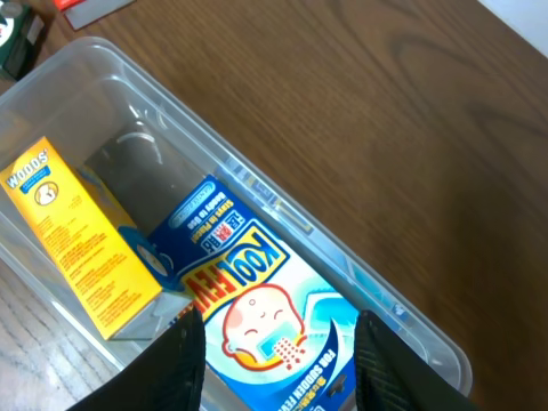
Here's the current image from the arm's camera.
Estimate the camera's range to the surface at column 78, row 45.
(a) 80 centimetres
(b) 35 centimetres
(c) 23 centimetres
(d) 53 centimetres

(c) 23 centimetres

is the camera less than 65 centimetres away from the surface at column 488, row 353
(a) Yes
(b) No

(a) Yes

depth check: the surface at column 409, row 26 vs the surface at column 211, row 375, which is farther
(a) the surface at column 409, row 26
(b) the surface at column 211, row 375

(a) the surface at column 409, row 26

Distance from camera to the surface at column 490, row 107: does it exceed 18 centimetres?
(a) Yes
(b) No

(a) Yes

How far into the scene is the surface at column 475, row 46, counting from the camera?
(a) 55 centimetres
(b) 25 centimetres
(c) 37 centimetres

(c) 37 centimetres

